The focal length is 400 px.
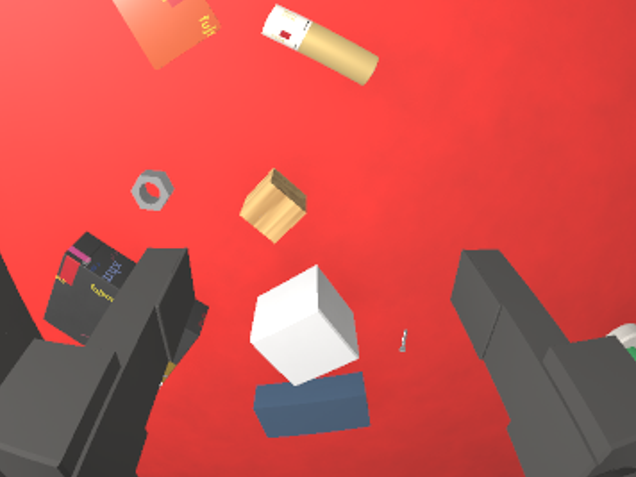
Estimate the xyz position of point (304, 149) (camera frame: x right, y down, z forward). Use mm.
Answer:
(-9, -60, 262)

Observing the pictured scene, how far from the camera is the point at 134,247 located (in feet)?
0.964

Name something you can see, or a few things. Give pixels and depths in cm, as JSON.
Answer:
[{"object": "box", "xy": [93, 292], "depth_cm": 26.7}, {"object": "block", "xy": [313, 406], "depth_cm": 34.0}, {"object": "cube", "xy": [274, 206], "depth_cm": 24.8}, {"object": "nut", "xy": [145, 195], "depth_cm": 26.7}, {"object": "battery", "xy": [320, 43], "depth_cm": 21.1}]

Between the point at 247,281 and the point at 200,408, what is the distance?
0.593 feet

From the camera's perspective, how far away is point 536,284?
32.1cm

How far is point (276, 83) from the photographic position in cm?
24.0

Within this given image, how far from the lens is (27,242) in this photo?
29.0 centimetres

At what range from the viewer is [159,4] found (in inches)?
8.29

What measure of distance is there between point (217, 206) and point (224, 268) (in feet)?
0.175

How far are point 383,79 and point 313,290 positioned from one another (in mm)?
150

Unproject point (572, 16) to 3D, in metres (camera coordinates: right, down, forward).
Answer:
(0.190, -0.156, 0.216)

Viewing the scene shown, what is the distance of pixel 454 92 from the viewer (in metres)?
0.245

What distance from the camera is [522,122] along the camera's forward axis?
0.254 meters

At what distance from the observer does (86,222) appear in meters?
0.283

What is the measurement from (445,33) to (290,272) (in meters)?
0.208
